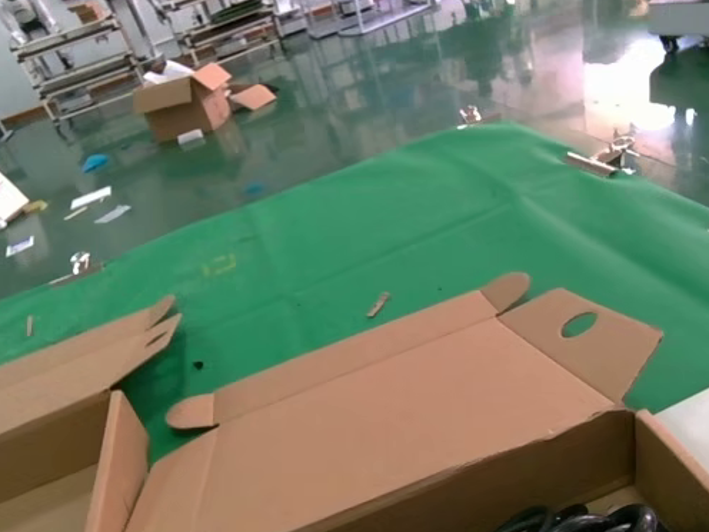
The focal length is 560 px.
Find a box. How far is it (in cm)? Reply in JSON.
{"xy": [183, 105], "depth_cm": 399.9}
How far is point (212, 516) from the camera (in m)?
0.312
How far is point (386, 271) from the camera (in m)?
0.553
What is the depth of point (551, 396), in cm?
30.5
